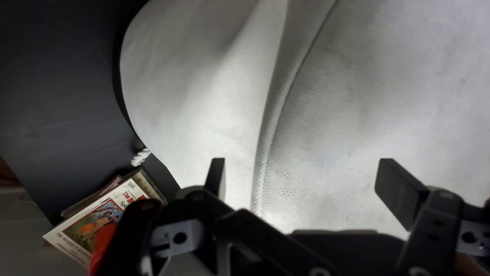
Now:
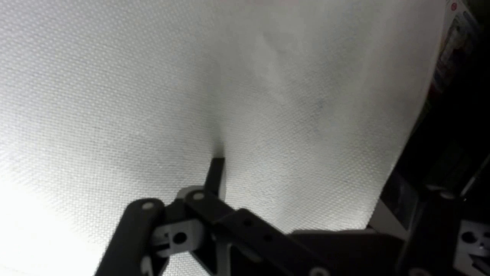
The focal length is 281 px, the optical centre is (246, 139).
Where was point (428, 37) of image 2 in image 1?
out of view
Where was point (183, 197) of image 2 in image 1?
on the gripper
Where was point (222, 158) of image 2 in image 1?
moved
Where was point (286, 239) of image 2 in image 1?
on the gripper
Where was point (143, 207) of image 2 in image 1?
on the gripper
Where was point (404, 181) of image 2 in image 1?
on the gripper
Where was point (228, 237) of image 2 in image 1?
on the gripper
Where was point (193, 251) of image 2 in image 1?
on the gripper
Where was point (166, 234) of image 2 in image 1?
on the gripper
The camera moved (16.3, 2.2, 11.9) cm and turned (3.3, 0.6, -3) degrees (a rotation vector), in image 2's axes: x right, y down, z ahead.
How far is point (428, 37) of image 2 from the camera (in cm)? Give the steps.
In image 1: out of view, so can't triangulate
Depth ≈ 14.8 cm
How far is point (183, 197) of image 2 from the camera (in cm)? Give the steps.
In image 1: it moves with the camera, so can't triangulate
Depth ≈ 11.9 cm
